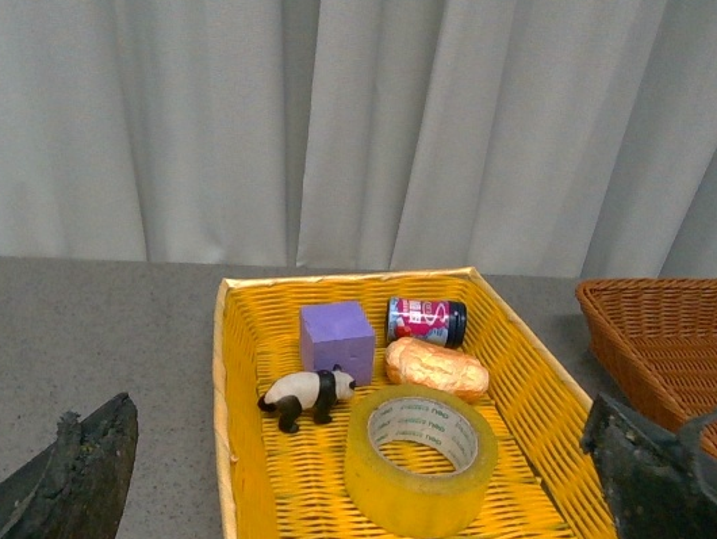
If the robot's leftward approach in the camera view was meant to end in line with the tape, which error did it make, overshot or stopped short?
Overshot.
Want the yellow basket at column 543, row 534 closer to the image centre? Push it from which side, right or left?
Right.
